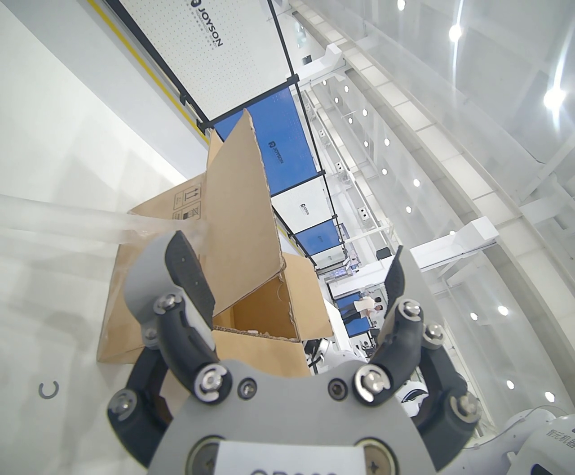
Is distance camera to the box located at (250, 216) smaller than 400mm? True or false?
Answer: True.
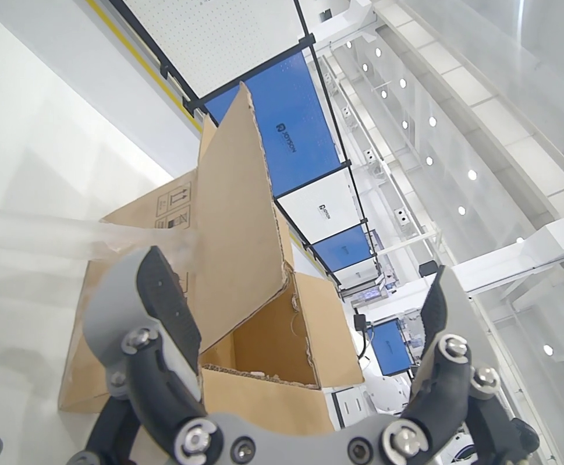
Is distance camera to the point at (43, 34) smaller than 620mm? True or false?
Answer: False.
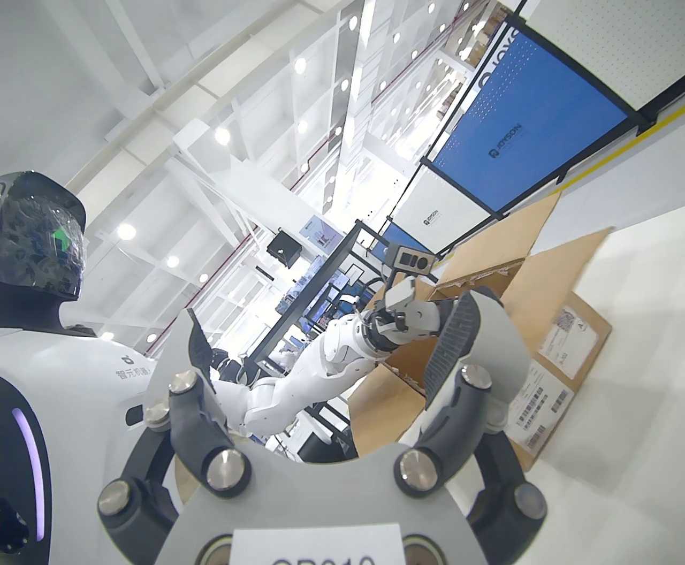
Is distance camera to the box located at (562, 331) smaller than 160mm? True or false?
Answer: False.
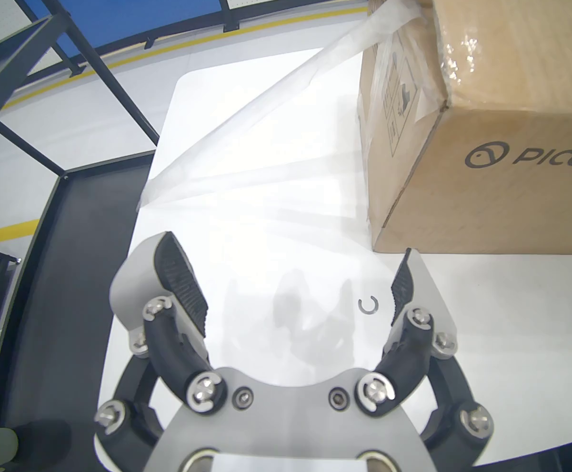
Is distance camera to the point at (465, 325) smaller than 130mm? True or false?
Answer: False.
